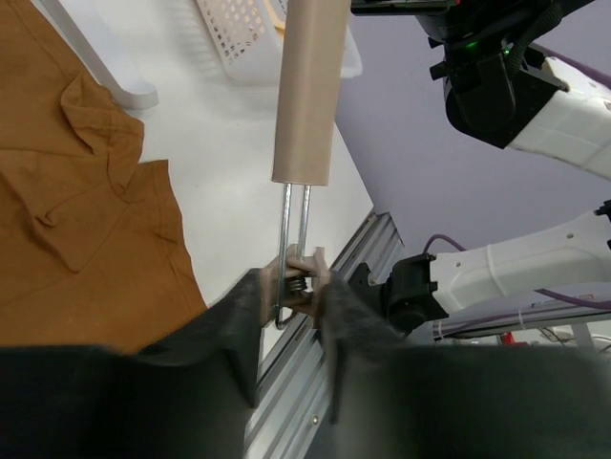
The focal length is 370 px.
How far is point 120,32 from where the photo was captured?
36.3cm

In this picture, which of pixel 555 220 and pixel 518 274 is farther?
pixel 555 220

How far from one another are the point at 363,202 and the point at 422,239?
171 mm

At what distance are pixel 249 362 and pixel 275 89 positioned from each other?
0.539 metres

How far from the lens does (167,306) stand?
1.056ft

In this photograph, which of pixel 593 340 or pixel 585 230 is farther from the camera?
pixel 593 340

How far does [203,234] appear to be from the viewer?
15.11 inches

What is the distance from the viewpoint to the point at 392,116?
28.32 inches

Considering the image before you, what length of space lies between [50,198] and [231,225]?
0.183 metres

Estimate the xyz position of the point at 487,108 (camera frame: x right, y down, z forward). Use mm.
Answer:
(125, -88, 258)

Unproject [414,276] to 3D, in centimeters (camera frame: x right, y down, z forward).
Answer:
(14.0, 5.5, 49.2)

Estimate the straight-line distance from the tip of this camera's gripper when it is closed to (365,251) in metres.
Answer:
0.534

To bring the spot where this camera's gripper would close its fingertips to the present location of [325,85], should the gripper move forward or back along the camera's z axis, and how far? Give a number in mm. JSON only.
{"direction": "back", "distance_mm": 27}

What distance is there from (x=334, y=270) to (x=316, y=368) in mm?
157

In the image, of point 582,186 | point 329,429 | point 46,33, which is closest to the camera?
point 46,33

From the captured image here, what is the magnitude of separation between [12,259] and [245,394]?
0.231 meters

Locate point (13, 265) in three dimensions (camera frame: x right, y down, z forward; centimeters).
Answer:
(-19.2, 2.0, 24.1)

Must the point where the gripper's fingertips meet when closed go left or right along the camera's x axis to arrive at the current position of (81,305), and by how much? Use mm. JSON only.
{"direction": "left", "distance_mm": 158}

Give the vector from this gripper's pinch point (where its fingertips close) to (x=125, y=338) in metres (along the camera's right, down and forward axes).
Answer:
(-0.135, 0.064, 0.136)

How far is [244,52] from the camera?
0.444m

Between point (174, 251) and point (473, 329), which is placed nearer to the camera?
point (174, 251)

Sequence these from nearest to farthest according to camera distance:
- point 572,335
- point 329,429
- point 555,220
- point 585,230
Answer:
point 585,230
point 329,429
point 555,220
point 572,335

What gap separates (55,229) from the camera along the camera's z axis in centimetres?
26.5

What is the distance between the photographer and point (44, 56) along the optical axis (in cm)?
29.3

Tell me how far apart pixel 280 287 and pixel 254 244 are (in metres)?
0.311

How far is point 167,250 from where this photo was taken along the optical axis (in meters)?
0.337

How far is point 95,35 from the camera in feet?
1.043
